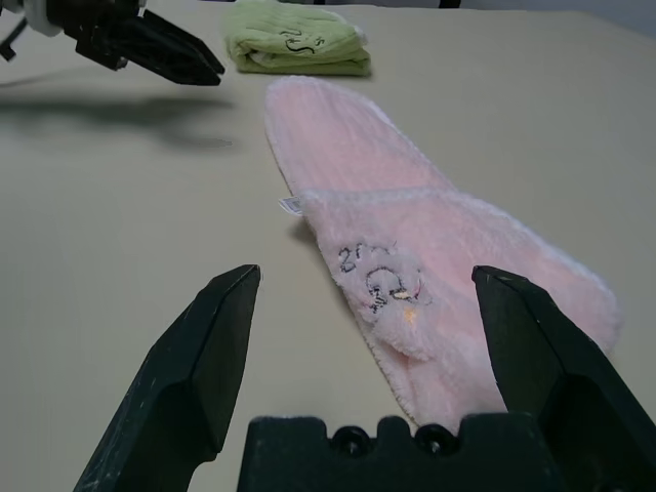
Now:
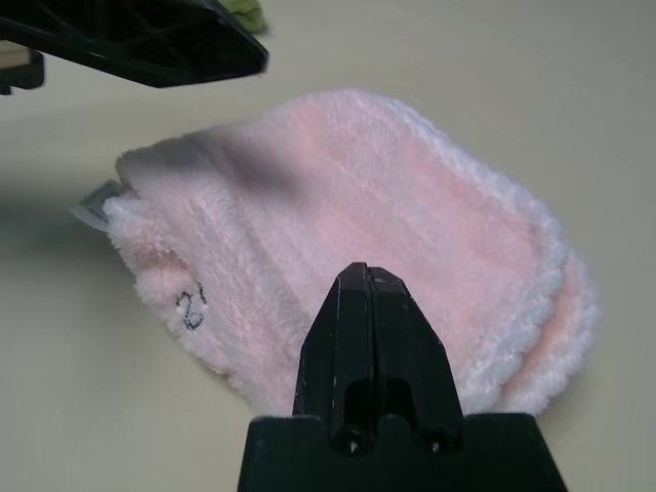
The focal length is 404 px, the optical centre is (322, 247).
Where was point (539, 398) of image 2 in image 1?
hidden
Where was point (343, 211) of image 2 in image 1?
[404, 214]
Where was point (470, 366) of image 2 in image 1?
[465, 314]
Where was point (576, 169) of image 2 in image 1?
[600, 226]
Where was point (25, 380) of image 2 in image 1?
[195, 274]
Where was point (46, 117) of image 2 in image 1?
[208, 122]
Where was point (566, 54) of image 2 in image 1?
[628, 134]
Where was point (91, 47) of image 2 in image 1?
moved
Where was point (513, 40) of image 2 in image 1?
[580, 115]
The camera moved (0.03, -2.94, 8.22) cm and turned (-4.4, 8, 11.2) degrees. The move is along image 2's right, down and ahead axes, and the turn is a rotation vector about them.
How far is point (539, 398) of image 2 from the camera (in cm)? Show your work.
Match in image 1: hidden, so can't triangulate
Depth by eye ≈ 12.0 cm
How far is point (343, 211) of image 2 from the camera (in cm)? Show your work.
Match in image 1: (404, 214)
Lens distortion: small
Without the rotation = (404, 214) rotated by (4.4, -8, -11.2) degrees = (337, 174)
Shift in y = 174 - 211 = -37 px
Pixels from centre = 174 - 247 = -73 px
Depth = (focal length · move down - pixels from centre · move ahead) / shift = (404 · (-2.94) - (-73) · 8.22) / (-37) = (-1187.76 - (-600.06)) / (-37) = -587.7 / (-37) = 15.9 cm
